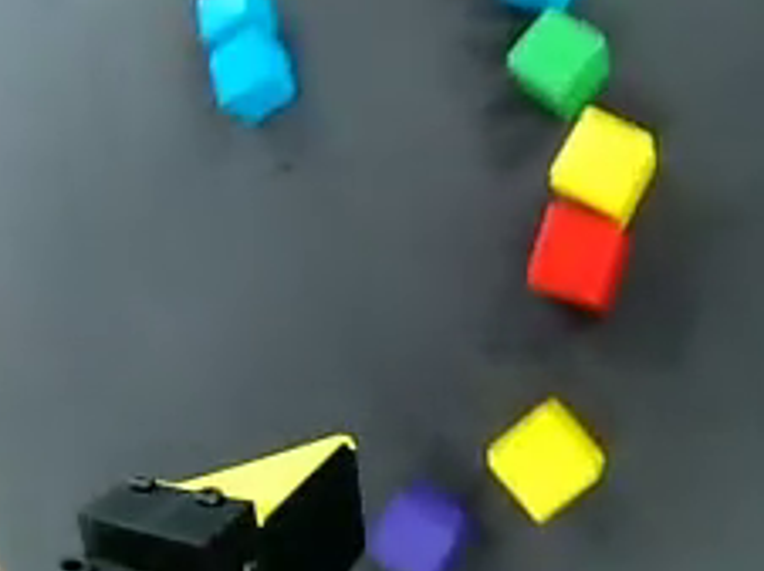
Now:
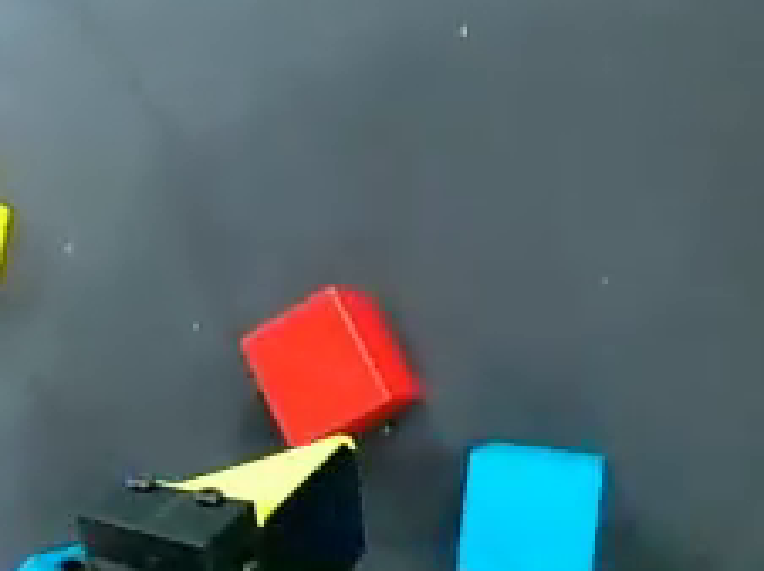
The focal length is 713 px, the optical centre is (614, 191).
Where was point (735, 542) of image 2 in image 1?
[643, 29]
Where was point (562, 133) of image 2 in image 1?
out of view
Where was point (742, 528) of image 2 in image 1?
[649, 23]
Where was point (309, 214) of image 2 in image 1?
out of view
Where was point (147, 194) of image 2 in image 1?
out of view
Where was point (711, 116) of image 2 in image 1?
out of view
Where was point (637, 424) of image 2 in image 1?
out of view
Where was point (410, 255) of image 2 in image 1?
out of view
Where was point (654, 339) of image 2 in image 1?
out of view
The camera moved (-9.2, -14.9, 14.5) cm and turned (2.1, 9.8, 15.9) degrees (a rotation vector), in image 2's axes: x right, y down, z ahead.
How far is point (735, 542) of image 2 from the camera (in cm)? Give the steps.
In image 1: (643, 29)
Lens distortion: too large to triangulate
Estimated depth ≈ 17.2 cm
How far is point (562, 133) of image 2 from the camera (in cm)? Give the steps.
In image 1: out of view, so can't triangulate
Estimated depth ≈ 20.1 cm
